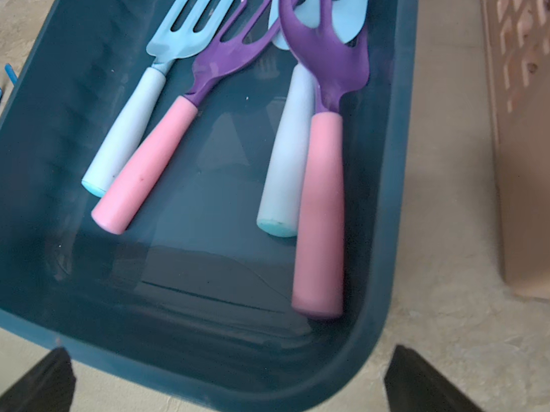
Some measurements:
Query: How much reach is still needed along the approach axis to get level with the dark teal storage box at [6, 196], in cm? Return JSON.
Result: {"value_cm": 13.8}
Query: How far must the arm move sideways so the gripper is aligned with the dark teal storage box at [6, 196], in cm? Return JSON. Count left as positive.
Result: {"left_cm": 15.4}
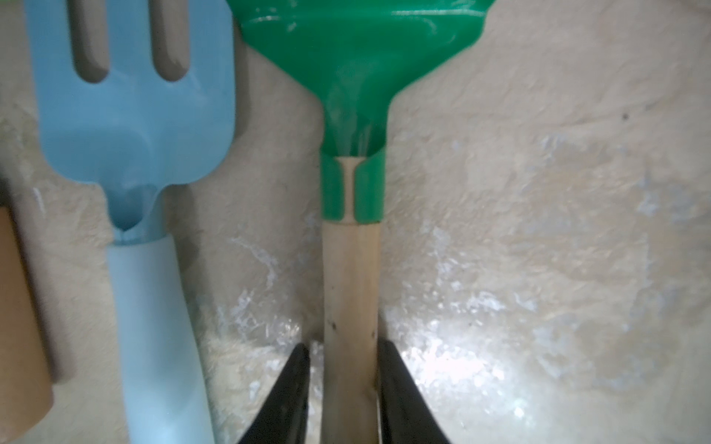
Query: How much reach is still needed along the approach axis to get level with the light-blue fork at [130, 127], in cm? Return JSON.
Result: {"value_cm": 2.1}
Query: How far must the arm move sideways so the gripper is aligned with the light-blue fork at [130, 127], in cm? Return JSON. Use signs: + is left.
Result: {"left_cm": 6.9}
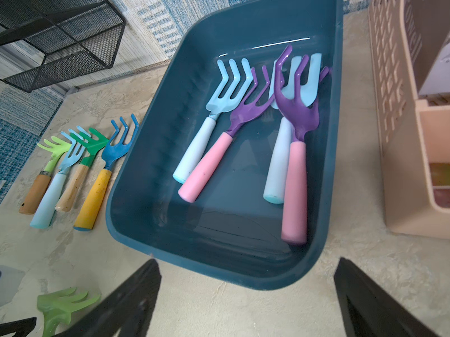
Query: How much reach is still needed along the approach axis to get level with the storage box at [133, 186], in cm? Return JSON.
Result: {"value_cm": 14.7}
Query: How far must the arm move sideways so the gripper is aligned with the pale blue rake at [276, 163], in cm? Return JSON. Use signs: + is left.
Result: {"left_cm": -3.2}
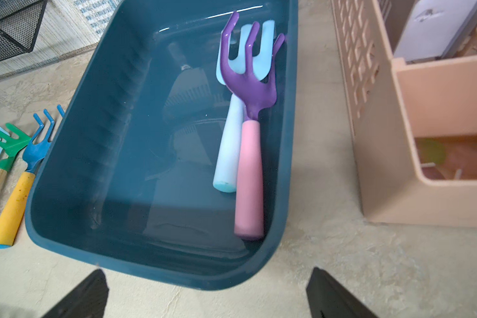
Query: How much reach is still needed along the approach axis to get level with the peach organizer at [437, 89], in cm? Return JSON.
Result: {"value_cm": 7.2}
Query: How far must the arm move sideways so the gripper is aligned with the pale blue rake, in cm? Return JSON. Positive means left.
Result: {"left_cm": -1.9}
